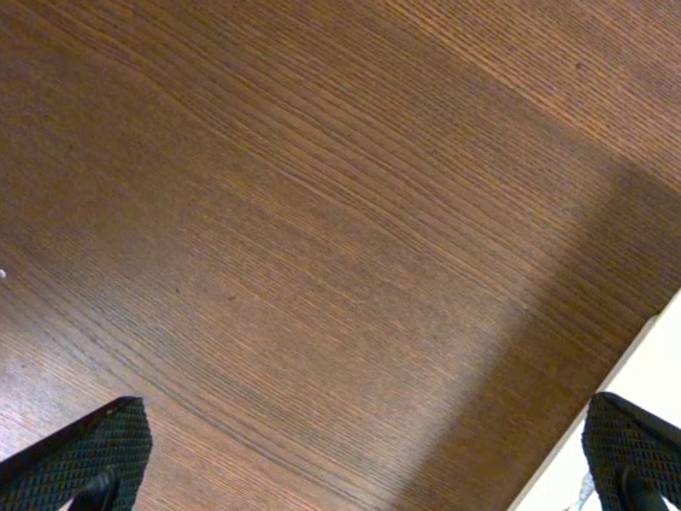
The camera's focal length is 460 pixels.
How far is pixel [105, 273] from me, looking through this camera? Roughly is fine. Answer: 12 inches
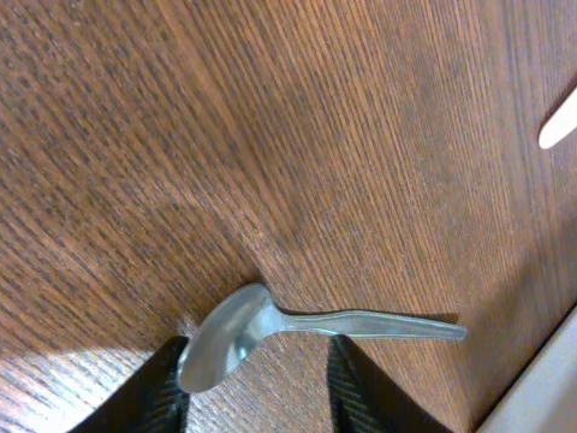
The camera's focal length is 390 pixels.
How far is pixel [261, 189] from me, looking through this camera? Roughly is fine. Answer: 4 inches
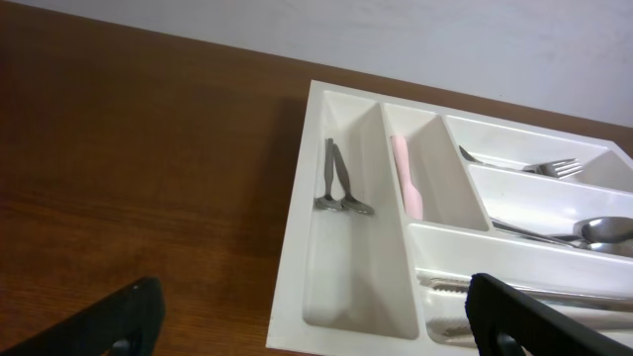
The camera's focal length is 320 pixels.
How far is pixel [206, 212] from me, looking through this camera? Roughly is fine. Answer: 11 inches
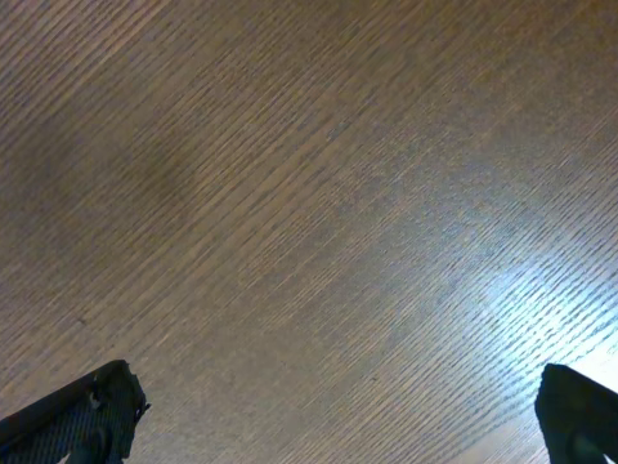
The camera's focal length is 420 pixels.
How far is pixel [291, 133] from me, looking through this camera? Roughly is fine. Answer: 8 inches
